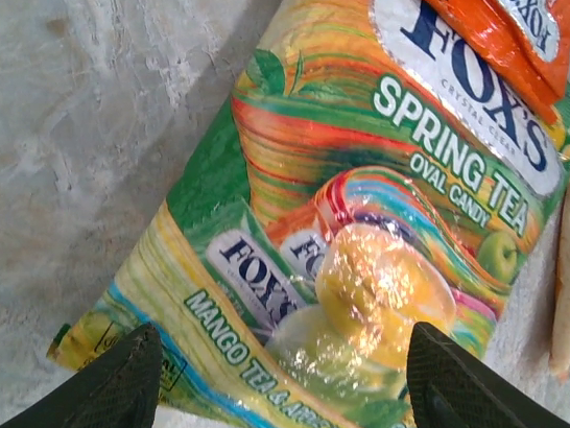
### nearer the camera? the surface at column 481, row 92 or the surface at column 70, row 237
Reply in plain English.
The surface at column 70, row 237 is closer.

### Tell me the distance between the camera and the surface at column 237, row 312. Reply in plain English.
9.2 cm.

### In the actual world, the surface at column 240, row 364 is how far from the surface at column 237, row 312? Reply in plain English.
approx 1.3 cm

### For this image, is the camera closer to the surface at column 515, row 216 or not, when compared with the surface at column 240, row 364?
no

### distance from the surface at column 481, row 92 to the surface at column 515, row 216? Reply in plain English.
roughly 4.1 cm

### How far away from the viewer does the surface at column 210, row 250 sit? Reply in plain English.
Approximately 9.1 cm.

